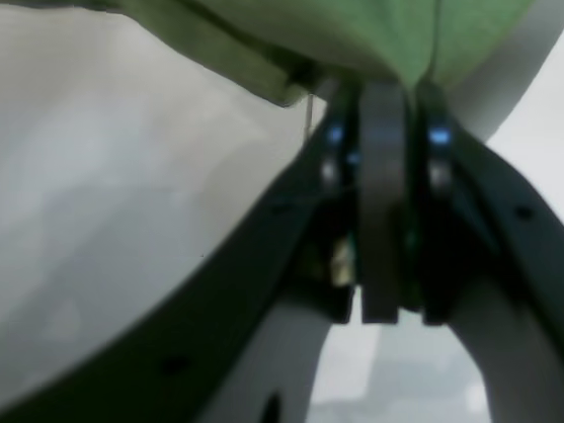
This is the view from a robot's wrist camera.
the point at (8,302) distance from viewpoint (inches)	10.6
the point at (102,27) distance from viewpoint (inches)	9.3
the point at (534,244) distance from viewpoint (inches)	2.8
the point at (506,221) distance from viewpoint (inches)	2.9
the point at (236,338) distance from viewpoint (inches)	2.5
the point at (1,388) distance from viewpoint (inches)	10.9
